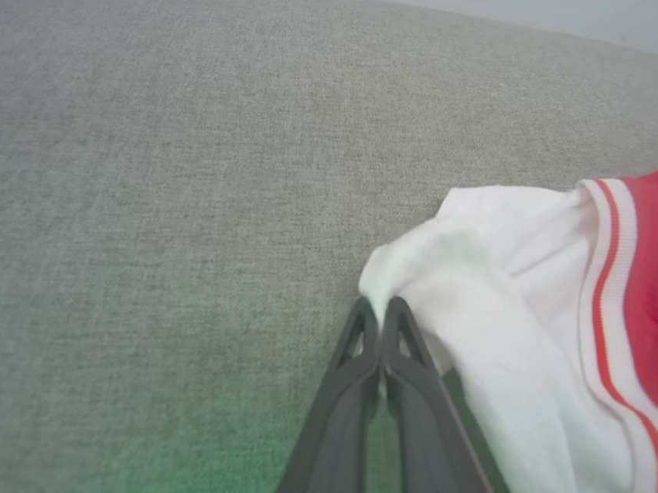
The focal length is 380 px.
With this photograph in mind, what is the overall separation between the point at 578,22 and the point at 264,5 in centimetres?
50.3

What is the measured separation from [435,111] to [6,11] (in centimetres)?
24.5

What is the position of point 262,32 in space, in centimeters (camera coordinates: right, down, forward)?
(-3.7, -12.1, 22.0)

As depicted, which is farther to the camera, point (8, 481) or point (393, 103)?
point (393, 103)

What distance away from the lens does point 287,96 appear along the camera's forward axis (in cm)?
17.8

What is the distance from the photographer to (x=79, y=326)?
0.114 meters

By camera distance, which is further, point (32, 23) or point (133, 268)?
point (32, 23)

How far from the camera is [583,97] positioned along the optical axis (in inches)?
7.87

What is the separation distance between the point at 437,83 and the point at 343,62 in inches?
2.01

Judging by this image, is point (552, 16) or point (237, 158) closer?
point (237, 158)

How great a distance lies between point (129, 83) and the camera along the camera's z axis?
17.8 centimetres

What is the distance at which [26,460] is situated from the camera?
0.319 ft

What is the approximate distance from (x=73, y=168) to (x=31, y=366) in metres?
0.071

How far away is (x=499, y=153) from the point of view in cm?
16.2

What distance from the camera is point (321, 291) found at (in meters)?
0.121

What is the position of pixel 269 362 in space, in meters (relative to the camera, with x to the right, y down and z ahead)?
(-0.016, 0.032, 0.110)

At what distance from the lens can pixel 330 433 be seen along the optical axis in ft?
0.201
